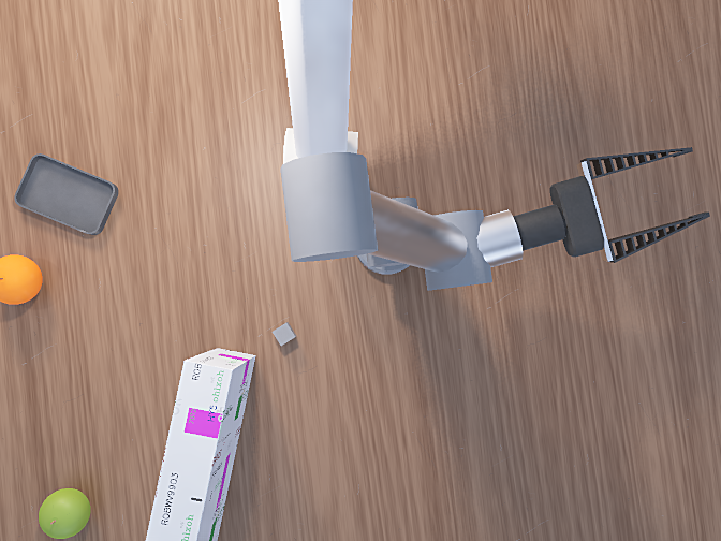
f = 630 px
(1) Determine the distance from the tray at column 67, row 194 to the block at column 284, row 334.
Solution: 0.385 m
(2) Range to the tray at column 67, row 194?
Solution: 0.929 m
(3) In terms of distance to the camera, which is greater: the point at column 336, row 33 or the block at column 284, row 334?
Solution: the block at column 284, row 334
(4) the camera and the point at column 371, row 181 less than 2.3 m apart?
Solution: yes
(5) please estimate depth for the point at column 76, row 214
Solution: 0.928 m
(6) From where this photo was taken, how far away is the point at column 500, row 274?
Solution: 0.944 m
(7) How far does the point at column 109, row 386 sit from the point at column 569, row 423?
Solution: 0.683 m
